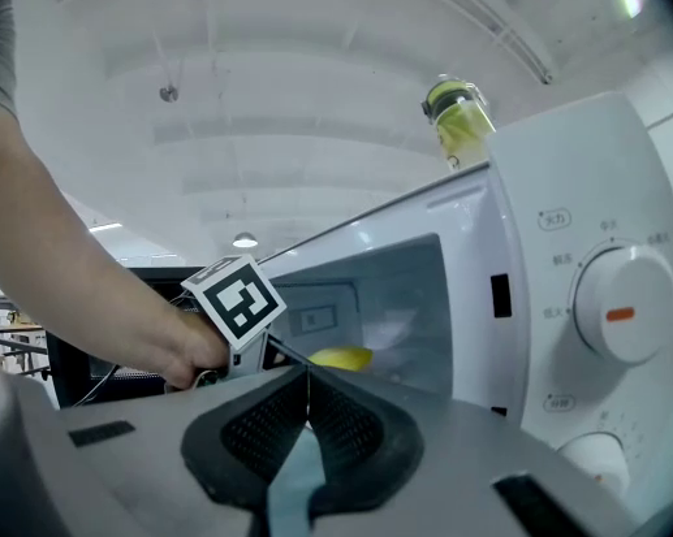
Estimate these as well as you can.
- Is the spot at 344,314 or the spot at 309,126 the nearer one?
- the spot at 344,314
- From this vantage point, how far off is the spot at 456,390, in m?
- 0.11 meters
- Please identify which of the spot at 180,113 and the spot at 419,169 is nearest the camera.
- the spot at 180,113
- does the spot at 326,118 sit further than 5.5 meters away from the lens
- no
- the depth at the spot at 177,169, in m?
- 2.80 meters
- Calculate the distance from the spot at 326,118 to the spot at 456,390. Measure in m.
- 3.49 meters
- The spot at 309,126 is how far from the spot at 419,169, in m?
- 2.79 meters
